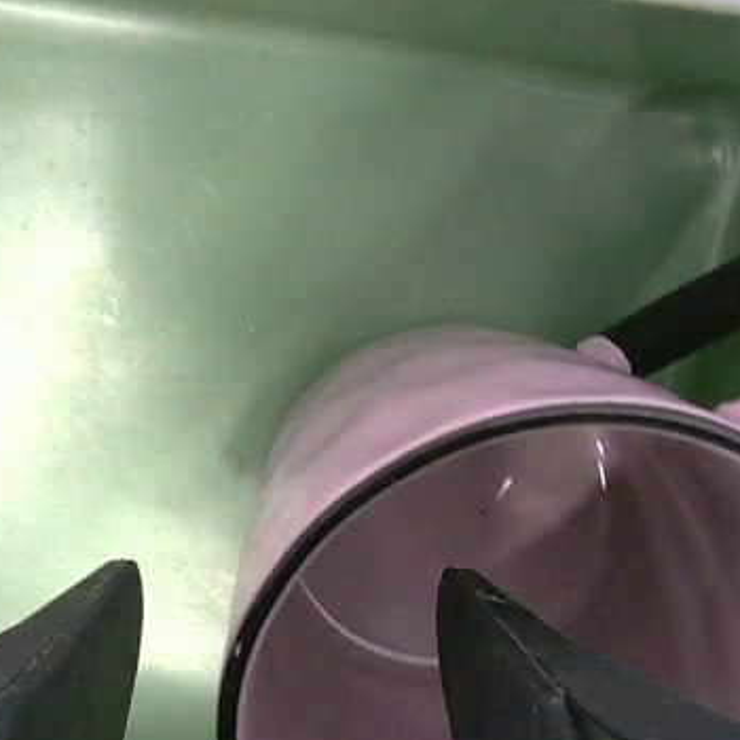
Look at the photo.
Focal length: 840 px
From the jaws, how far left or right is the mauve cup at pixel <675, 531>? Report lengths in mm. Right: 72 millimeters
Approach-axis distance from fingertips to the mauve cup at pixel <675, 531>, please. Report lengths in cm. 0.9 centimeters
